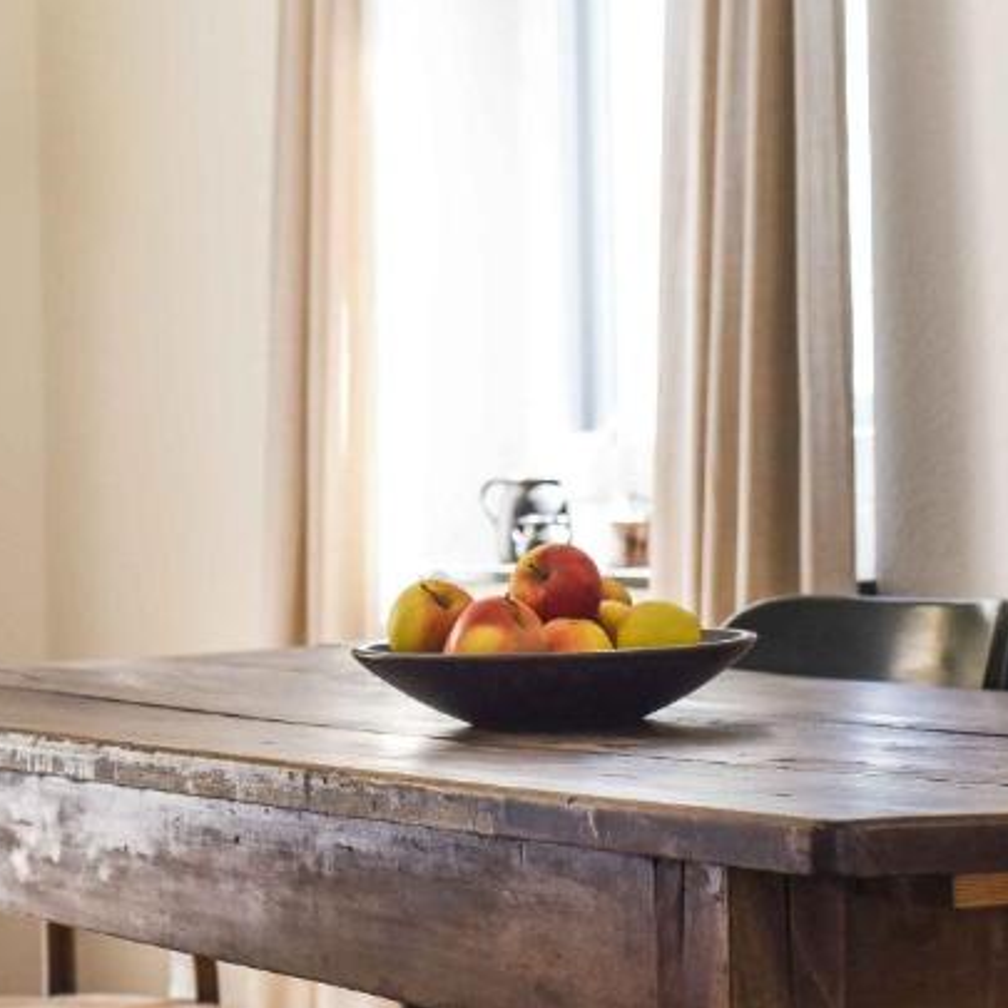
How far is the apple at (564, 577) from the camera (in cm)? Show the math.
Edges: (509, 582), (607, 582)
Real span ≈ 7.1 cm
Apparent span = 607 − 509 = 98 px
Focal length ≈ 3230 px
Distance = focal length × real span / apparent span = 3230 × 7.1 / 98 = 234.0 cm
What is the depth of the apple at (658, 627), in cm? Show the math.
Edges: (614, 629), (701, 626)
Real span ≈ 6.3 cm
Apparent span = √((701 − 614)² + (629 − 626)²) = 87 px
Distance = focal length × real span / apparent span = 3230 × 6.3 / 87 = 233.9 cm
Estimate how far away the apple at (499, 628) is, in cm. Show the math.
Edges: (445, 642), (543, 642)
Real span ≈ 7.0 cm
Apparent span = 543 − 445 = 98 px
Distance = focal length × real span / apparent span = 3230 × 7.0 / 98 = 230.7 cm
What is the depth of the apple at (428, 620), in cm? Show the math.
Edges: (391, 603), (471, 603)
Real span ≈ 5.8 cm
Apparent span = 471 − 391 = 80 px
Distance = focal length × real span / apparent span = 3230 × 5.8 / 80 = 234.2 cm
